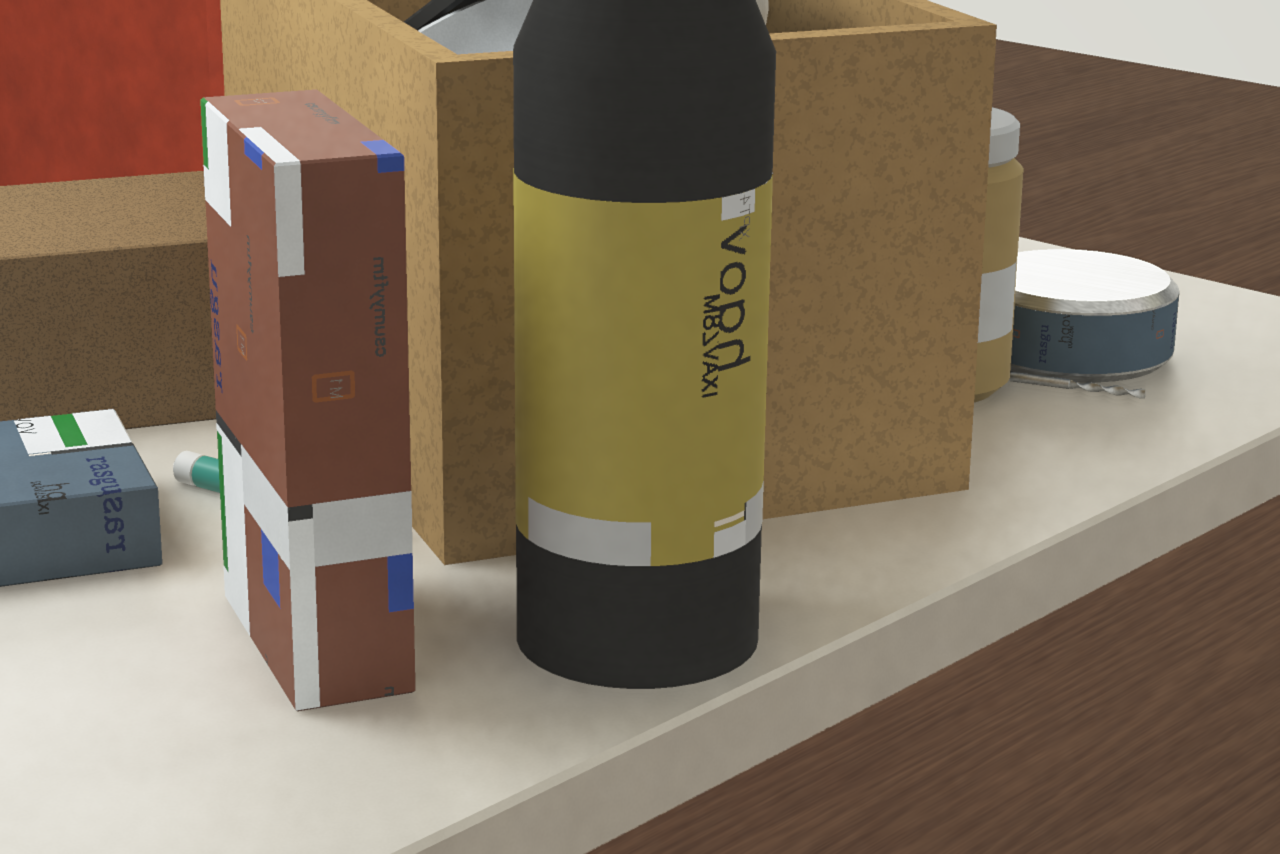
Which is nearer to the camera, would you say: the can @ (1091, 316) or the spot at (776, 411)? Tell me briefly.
The spot at (776, 411), I think.
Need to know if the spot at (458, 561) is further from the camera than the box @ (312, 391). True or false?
True
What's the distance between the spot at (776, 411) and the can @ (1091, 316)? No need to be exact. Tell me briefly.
Close to 20 cm.
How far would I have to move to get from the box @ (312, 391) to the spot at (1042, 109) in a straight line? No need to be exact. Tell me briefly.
Close to 493 cm.
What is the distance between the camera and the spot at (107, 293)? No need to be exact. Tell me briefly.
Depth: 93 cm.
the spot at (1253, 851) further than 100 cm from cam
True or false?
True
